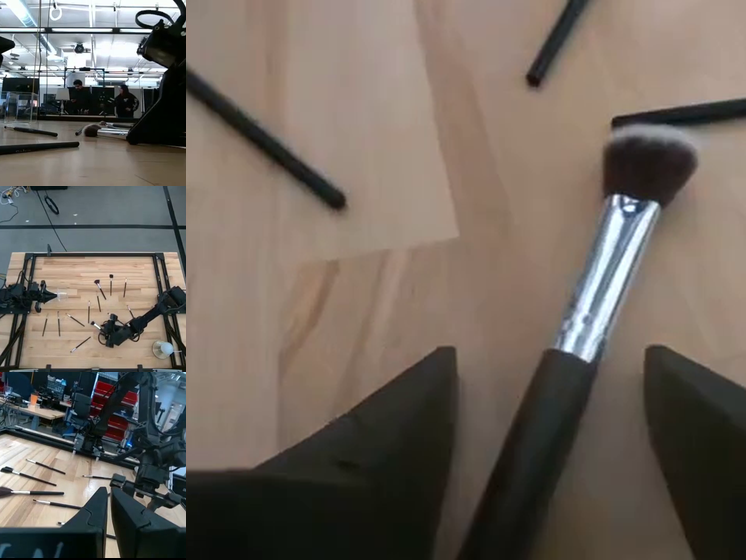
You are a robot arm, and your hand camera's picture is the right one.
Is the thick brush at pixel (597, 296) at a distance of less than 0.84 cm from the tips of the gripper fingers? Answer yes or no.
No.
